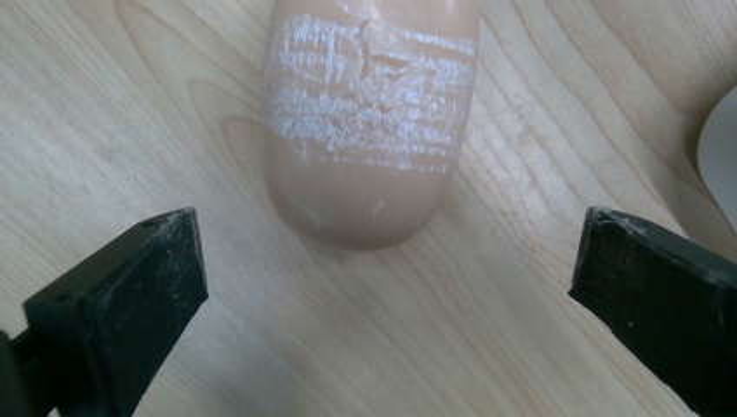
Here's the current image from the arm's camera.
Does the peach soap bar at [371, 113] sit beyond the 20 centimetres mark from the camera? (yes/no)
no
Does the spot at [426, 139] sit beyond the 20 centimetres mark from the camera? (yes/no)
no
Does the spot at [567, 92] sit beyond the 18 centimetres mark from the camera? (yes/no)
no
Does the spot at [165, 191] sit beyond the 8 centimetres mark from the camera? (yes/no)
yes
